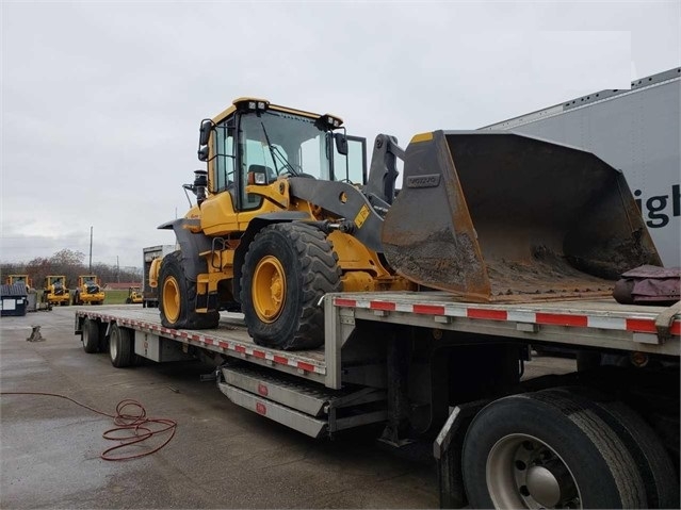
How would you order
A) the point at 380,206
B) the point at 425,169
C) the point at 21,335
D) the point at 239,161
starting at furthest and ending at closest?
1. the point at 21,335
2. the point at 239,161
3. the point at 380,206
4. the point at 425,169

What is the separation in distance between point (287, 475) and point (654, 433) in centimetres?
280

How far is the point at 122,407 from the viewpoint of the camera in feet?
22.6

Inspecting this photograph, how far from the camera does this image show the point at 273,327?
523 cm

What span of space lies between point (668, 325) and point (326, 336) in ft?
8.25

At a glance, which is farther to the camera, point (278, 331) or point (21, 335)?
point (21, 335)

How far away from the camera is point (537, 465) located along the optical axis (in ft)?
9.05

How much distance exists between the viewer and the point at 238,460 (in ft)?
15.5

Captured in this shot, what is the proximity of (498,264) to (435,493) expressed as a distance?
181cm

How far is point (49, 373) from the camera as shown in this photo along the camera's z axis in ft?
31.8

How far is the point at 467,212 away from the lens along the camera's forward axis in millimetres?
3373

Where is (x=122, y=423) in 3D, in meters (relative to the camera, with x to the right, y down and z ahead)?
(-2.53, 1.95, 6.11)

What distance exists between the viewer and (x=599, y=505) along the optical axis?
242 cm

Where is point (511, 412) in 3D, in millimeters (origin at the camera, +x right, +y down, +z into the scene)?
(909, 841, 2809)

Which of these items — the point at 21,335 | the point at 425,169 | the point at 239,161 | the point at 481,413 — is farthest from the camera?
the point at 21,335

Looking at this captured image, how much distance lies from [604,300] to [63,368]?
9.93 metres

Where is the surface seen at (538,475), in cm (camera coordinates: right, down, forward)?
(102, 114, 272)

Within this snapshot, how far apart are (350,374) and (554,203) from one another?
7.18 feet

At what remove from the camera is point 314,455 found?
4.84m

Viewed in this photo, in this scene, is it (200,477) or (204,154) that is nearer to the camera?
(200,477)

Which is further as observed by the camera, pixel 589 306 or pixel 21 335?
pixel 21 335

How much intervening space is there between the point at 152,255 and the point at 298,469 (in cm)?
2272

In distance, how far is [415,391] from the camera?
14.0 ft
